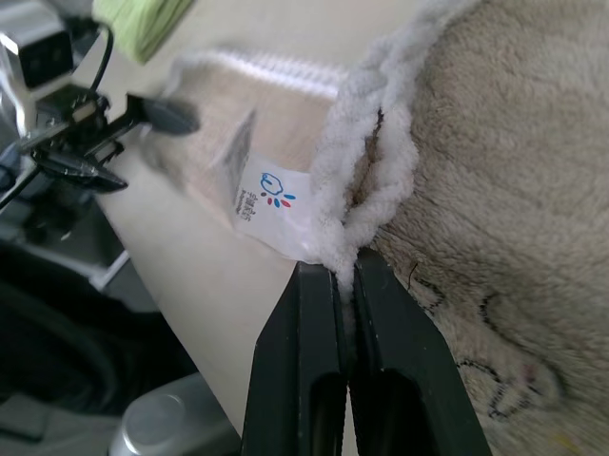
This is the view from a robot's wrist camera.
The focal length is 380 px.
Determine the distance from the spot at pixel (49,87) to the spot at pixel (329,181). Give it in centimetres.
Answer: 28.6
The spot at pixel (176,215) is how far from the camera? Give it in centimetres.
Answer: 27.9
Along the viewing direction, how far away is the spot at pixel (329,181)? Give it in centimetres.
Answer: 9.1
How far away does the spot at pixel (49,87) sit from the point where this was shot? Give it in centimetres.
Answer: 27.8
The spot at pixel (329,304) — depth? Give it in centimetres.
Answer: 6.9
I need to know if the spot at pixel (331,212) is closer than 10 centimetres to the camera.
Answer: Yes
